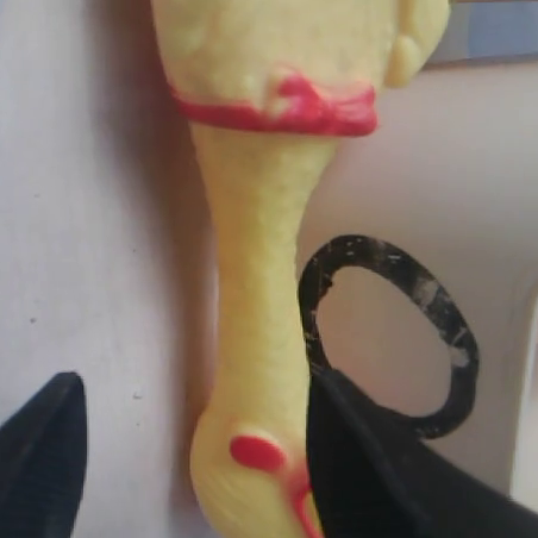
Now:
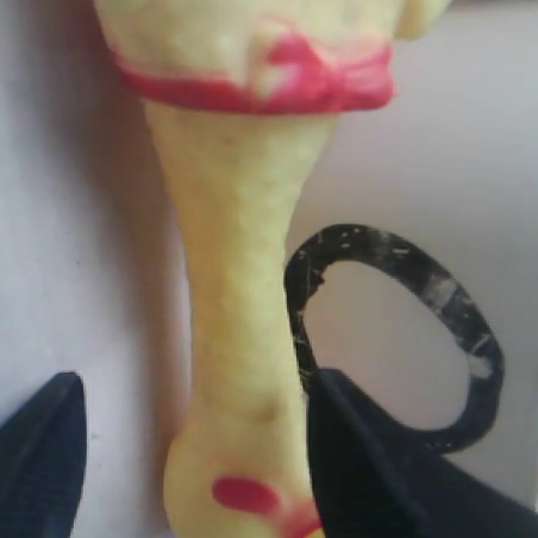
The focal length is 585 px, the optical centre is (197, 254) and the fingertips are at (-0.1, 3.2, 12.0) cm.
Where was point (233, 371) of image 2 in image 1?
[251, 343]
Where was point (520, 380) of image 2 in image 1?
[492, 368]
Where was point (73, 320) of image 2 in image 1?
[125, 294]
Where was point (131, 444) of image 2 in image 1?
[165, 408]
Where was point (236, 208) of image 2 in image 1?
[257, 207]
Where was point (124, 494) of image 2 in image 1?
[157, 454]
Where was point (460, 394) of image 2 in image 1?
[444, 382]
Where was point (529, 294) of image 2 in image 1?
[496, 292]
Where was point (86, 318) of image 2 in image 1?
[135, 294]
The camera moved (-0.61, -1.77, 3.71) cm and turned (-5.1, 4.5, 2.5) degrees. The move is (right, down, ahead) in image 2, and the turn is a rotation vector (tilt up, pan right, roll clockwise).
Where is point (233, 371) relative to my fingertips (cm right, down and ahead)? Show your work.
In image 1: (251, 343)
Lens distortion: small
Corrected for the turn = (251, 343) rotated by (5.1, -4.5, -2.5) degrees = (207, 289)
Shift in y = 289 - 371 = -82 px
Pixels from centre = 289 - 254 = 35 px
Depth = (focal length * move down - pixels from centre * move ahead) / shift = (585 * (-1.77) - 35 * 3.71) / (-82) = (-1035.45 - 129.85) / (-82) = -1165.3 / (-82) = 14.2 cm
Right of the camera = (x - centre x) * depth / focal length = (233 - 197) * 14.2 / 585 = 0.9 cm
Down from the camera = (y - centre y) * depth / focal length = (371 - 254) * 14.2 / 585 = 2.8 cm
From the fingertips = (right, down, depth) - fingertips = (0.9, 2.8, 14.2) - (-0.1, 3.2, 12.0) = (1.0, -0.4, 2.2) cm
Between the fingers? no
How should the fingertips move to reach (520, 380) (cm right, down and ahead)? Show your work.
In image 1: (492, 368)
Lens distortion: small
Corrected for the turn = (492, 368) rotated by (5.1, -4.5, -2.5) degrees = (437, 300)
Shift in x = 437 - 520 = -83 px
Pixels from centre = 437 - 197 = 240 px
Depth = (focal length * move right - pixels from centre * move ahead) / shift = (585 * (-0.61) - 240 * 3.71) / (-83) = (-356.85 - 890.4) / (-83) = -1247.25 / (-83) = 15.0 cm
Right of the camera = (x - centre x) * depth / focal length = (520 - 197) * 15.0 / 585 = 8.3 cm
Down from the camera = (y - centre y) * depth / focal length = (380 - 254) * 15.0 / 585 = 3.2 cm
From the fingertips = (right, down, depth) - fingertips = (8.3, 3.2, 15.0) - (-0.1, 3.2, 12.0) = (8.4, 0.0, 3.0) cm
Between the fingers? no
